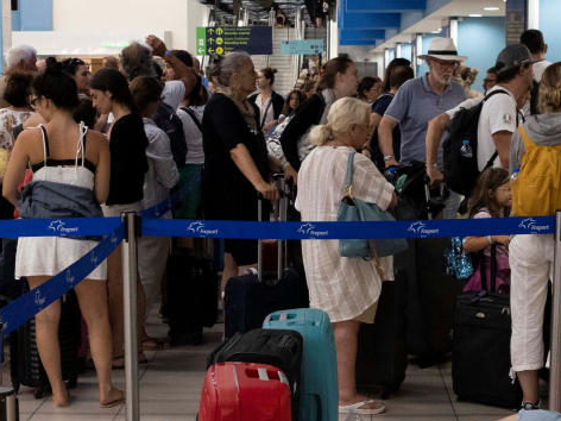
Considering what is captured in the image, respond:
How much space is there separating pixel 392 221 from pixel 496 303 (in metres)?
0.93

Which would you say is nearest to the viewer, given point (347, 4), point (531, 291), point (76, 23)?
point (531, 291)

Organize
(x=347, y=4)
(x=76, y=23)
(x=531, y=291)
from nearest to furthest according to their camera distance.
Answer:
1. (x=531, y=291)
2. (x=347, y=4)
3. (x=76, y=23)

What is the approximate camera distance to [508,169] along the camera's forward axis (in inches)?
261

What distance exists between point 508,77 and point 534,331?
66.3 inches

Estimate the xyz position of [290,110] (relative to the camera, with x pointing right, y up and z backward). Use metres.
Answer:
(0.11, 1.08, -13.14)

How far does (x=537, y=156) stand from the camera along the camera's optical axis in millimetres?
5659

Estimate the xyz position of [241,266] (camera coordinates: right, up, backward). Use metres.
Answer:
(-0.30, -0.43, -9.38)

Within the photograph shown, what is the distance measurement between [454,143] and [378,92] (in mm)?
3967

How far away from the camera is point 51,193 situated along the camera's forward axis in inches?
236

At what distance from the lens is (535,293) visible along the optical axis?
567 cm

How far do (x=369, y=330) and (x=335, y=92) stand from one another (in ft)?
7.89

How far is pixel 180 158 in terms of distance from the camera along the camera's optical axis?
7.72m

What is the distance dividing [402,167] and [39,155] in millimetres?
2771

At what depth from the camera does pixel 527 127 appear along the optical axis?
568 cm

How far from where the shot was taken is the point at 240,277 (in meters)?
6.54

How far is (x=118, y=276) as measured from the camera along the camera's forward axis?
674cm

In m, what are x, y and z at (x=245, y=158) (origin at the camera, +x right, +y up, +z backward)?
(-0.20, 0.29, -6.96)

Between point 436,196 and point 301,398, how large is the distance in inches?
141

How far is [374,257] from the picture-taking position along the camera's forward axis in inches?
234

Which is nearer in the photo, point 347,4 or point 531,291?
point 531,291

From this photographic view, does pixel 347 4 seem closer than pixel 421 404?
No
